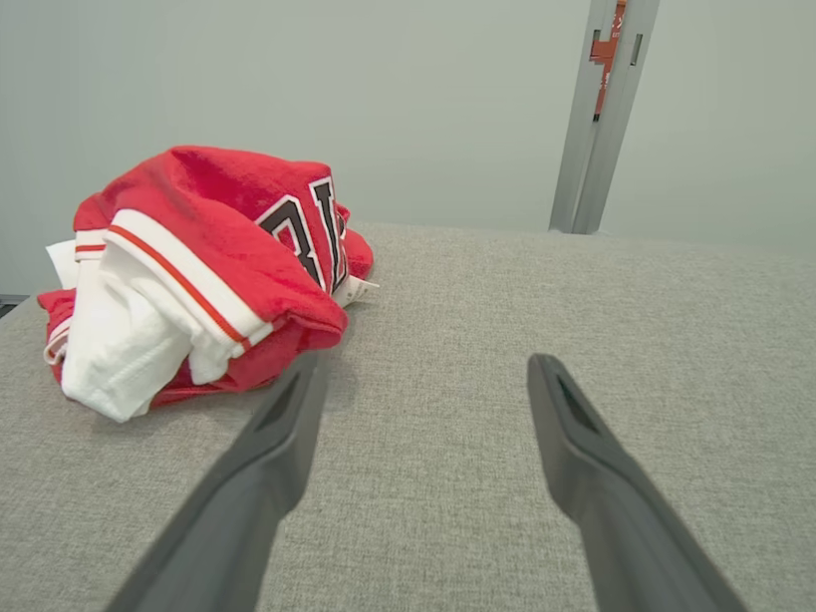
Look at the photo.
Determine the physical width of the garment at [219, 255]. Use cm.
approx. 15.6 cm
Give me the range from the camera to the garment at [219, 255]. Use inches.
approx. 7.9 in
